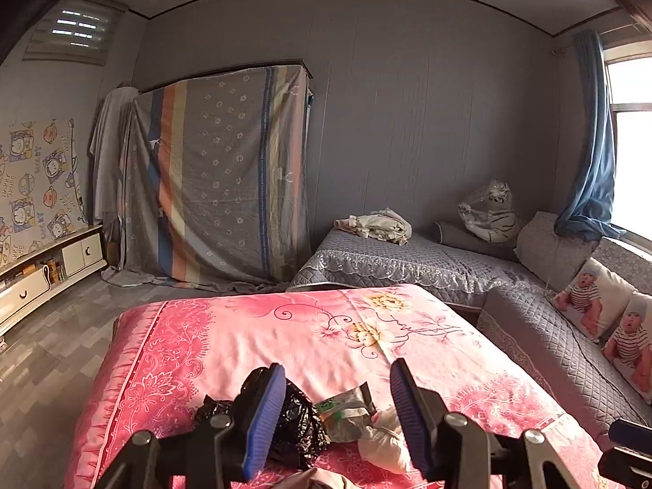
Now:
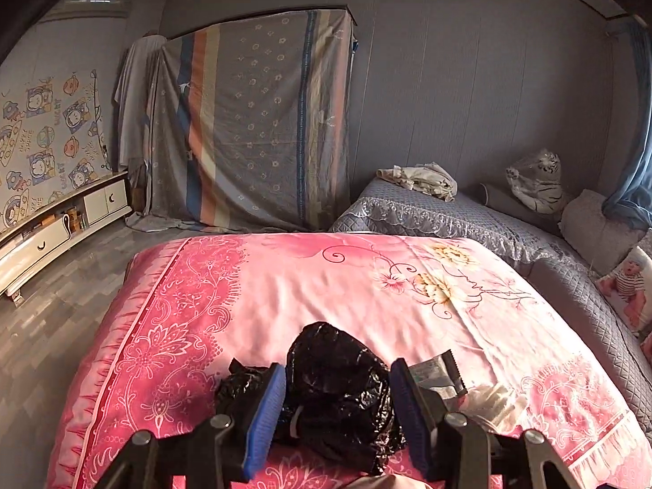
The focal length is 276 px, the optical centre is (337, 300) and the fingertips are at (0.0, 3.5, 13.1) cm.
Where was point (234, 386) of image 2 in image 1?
[207, 411]
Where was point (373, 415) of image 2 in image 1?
[296, 426]
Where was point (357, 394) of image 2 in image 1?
[284, 412]
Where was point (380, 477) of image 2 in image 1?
[307, 470]
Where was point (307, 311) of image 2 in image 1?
[260, 360]
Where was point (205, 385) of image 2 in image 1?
[187, 415]
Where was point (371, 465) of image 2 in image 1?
[298, 460]
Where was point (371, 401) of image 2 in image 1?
[294, 417]
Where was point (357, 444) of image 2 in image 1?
[287, 445]
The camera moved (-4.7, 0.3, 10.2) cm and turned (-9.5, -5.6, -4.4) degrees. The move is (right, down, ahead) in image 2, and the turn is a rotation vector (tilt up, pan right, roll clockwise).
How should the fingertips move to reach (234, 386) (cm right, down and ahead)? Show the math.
Match in image 1: (207, 411)
Lens distortion: too large to triangulate
Depth ~ 18.6 cm
Right of the camera ~ -7.6 cm
Down from the camera ~ 6.3 cm
From the fingertips = (right, down, depth) - fingertips = (-7.6, 6.3, 18.6) - (0.0, 3.5, 13.1) = (-7.6, 2.8, 5.5) cm
If I closed now, would that point be between the fingertips? no
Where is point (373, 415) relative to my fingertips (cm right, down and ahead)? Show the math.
Match in image 1: (296, 426)
Lens distortion: too large to triangulate
Depth ~ 17.1 cm
Right of the camera ~ 2.4 cm
Down from the camera ~ 7.7 cm
From the fingertips = (right, down, depth) - fingertips = (2.4, 7.7, 17.1) - (0.0, 3.5, 13.1) = (2.4, 4.2, 4.0) cm
If I closed now, would that point be between the fingertips? no
